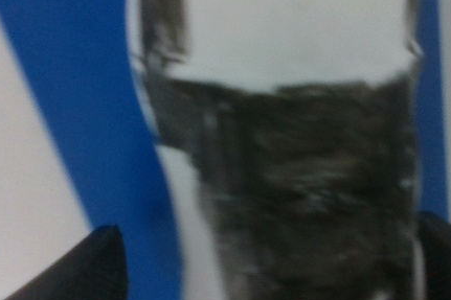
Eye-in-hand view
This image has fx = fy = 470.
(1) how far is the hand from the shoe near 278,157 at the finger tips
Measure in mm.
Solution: 41
